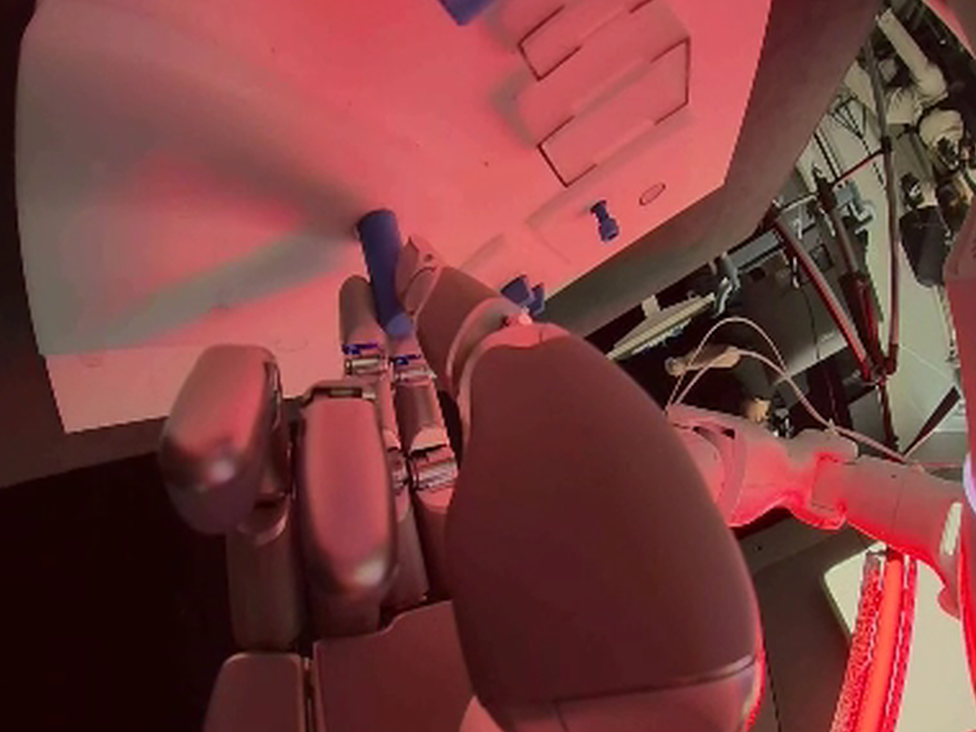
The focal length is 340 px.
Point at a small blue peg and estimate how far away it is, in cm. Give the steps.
Pixel: (381, 247)
Endpoints: (373, 211), (402, 336)
Apparent size = sqrt((402 - 373)**2 + (336 - 211)**2) = 128 px
Physical size ~ 4.5 cm
Distance = focal length * physical size / apparent size = 340 * 4.5 / 128 = 12.0 cm
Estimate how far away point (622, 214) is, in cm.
23.4
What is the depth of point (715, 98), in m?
0.148
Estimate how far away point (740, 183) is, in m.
0.289
